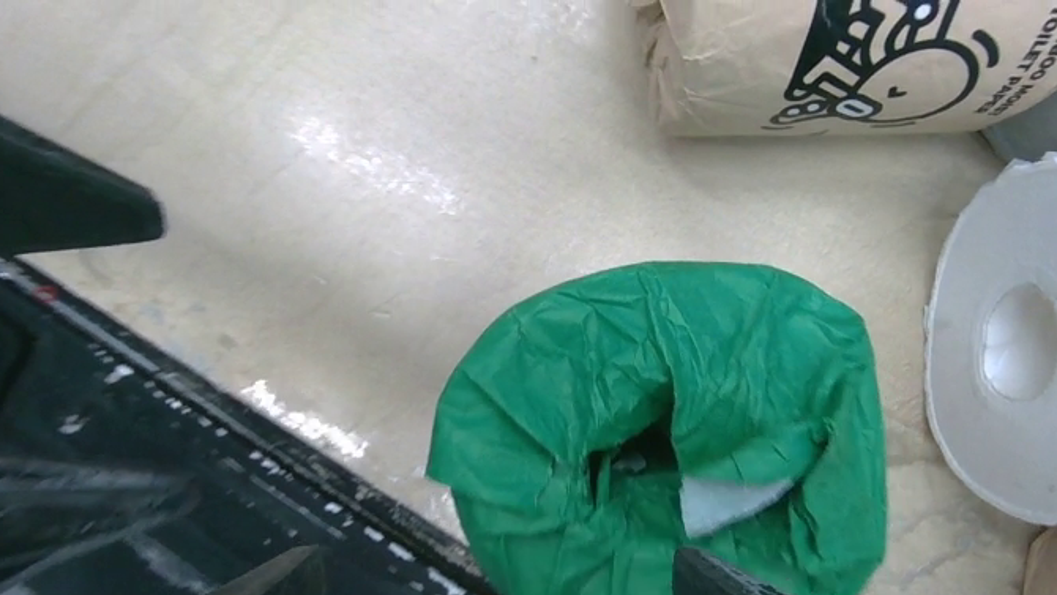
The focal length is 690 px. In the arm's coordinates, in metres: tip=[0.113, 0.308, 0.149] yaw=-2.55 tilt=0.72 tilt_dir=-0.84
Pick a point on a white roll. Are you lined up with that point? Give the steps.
White roll: pixel (1045, 311)
Spot straight below the gripper: (506, 533)
Error right in the picture ≈ 0.159 m
Error up in the picture ≈ 0.057 m
Picture right, in the arm's axes = (cos(yaw), sin(yaw)) = (cos(-2.55), sin(-2.55)) = (-0.830, -0.558)
Picture up, in the arm's axes = (-sin(yaw), cos(yaw)) = (0.558, -0.830)
Move = error right × picture right + error up × picture up = 0.159 × (-0.830, -0.558) + 0.057 × (0.558, -0.830) = (-0.100, -0.136) m
Target = tip + move = (0.113, 0.308) + (-0.100, -0.136) = (0.013, 0.172) m
Distance to move = √((-0.100)² + (-0.136)²) = 0.169 m
Lined up (within 0.02 m)? 0.169 ≥ 0.02, so no
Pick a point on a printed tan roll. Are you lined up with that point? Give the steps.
Printed tan roll: pixel (776, 67)
Spot straight below the gripper: (506, 533)
Error right in the picture ≈ 0.076 m
Error up in the picture ≈ 0.127 m
Picture right, in the arm's axes = (cos(yaw), sin(yaw)) = (cos(-2.55), sin(-2.55)) = (-0.830, -0.558)
Picture up, in the arm's axes = (-sin(yaw), cos(yaw)) = (0.558, -0.830)
Move = error right × picture right + error up × picture up = 0.076 × (-0.830, -0.558) + 0.127 × (0.558, -0.830) = (0.008, -0.148) m
Target = tip + move = (0.113, 0.308) + (0.008, -0.148) = (0.121, 0.160) m
Distance to move = √(0.008² + (-0.148)²) = 0.148 m
Lined up (within 0.02 m)? 0.148 ≥ 0.02, so no
